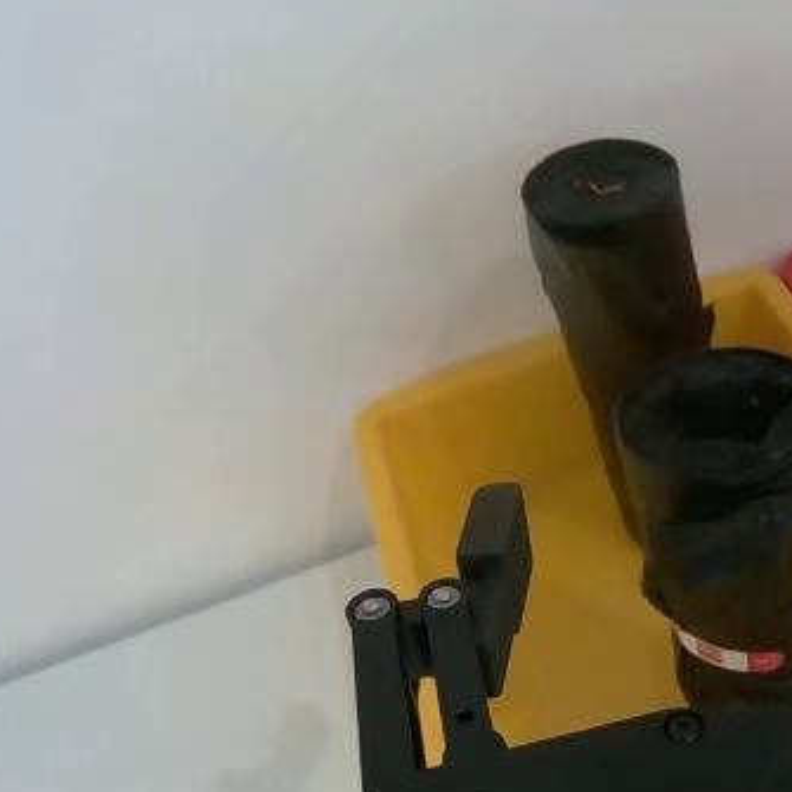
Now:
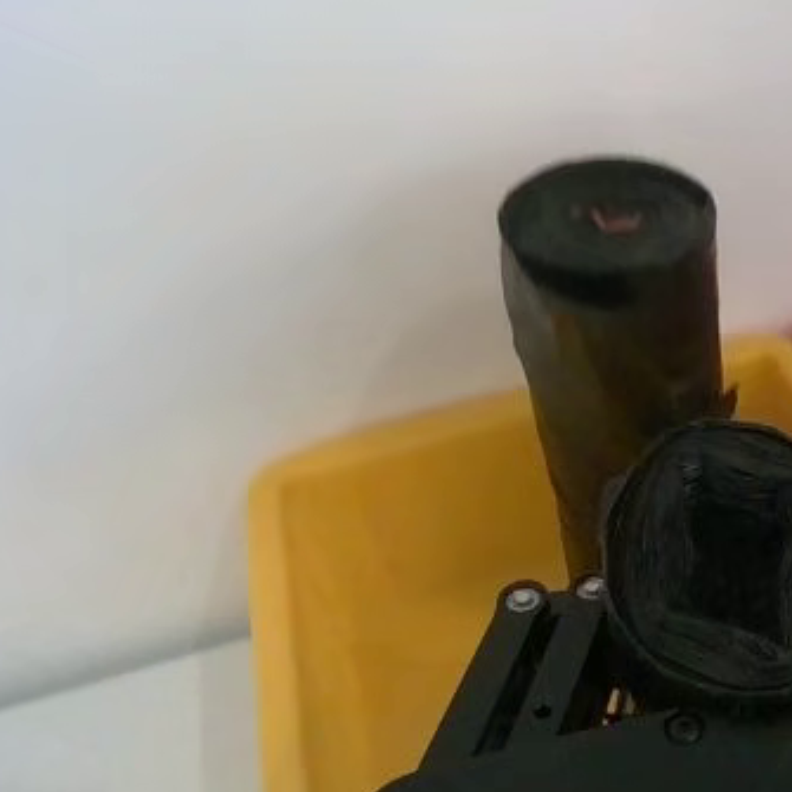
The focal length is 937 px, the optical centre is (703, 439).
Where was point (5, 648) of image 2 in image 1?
[188, 564]
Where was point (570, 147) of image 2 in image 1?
[572, 135]
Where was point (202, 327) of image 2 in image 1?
[314, 300]
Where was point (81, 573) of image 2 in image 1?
[238, 501]
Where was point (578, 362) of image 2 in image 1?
[590, 292]
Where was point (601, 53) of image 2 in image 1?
[590, 60]
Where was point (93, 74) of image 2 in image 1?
[229, 122]
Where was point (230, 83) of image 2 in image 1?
[322, 117]
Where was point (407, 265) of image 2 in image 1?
[460, 239]
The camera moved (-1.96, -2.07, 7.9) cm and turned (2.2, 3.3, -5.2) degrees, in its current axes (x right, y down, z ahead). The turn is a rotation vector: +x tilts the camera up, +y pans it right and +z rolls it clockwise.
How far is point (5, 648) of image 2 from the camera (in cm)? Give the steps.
Same point in image 1: (188, 564)
Lens distortion: too large to triangulate
Depth by eye ≈ 29.6 cm
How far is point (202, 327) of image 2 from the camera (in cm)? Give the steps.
Same point in image 1: (314, 300)
Lens distortion: small
Without the rotation = (314, 300) rotated by (-2.2, -3.3, 5.2) degrees = (265, 296)
Disparity in x = 265 - 202 = 63 px
Pixels from centre = 265 - 703 = -438 px
Depth = (focal length * move right - pixels from centre * move ahead) / disparity = (937 * (-1.96) - (-438) * 7.9) / 63 = (-1836.52 - (-3460.2)) / 63 = 1623.68 / 63 = 25.8 cm
